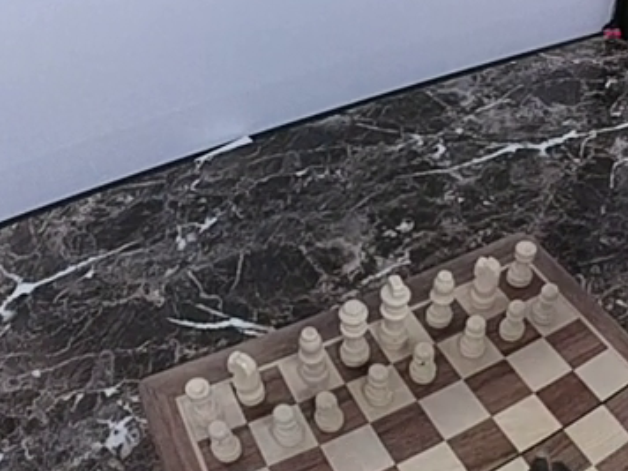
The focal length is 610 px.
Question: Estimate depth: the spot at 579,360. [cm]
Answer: Close to 34.0 cm.

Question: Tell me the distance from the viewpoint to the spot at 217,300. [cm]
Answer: About 43.1 cm.

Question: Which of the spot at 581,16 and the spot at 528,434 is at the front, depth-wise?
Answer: The closer one is the spot at 528,434.

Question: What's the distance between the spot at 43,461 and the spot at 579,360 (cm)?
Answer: Close to 33.8 cm.

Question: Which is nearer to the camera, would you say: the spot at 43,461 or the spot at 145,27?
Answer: That would be the spot at 43,461.

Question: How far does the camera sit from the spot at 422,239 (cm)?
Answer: Around 46.3 cm.

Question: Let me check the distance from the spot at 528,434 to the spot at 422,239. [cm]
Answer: About 19.1 cm apart.

